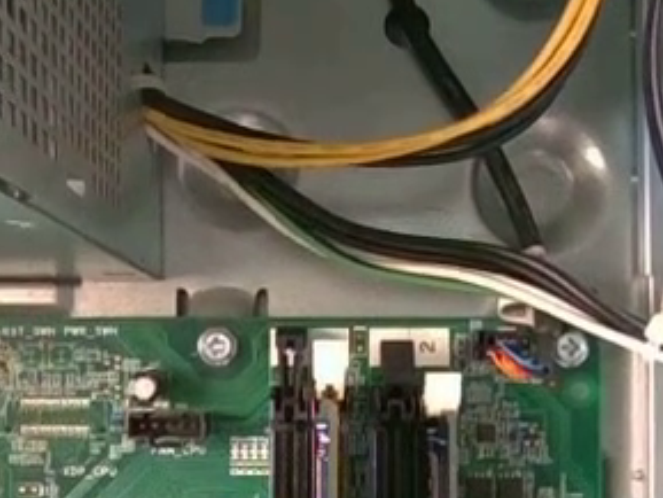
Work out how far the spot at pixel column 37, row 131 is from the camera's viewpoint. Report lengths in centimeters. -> Estimated at 11.4 cm.
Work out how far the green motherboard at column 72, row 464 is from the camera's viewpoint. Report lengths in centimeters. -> Estimated at 18.4 cm.
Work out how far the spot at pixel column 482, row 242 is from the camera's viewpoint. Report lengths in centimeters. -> Estimated at 19.2 cm.
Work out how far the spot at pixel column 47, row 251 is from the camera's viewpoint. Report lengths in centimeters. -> Estimated at 15.2 cm.
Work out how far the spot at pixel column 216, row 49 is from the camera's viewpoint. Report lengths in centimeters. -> Estimated at 20.7 cm.
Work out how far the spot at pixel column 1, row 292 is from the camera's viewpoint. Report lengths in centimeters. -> Estimated at 19.4 cm.
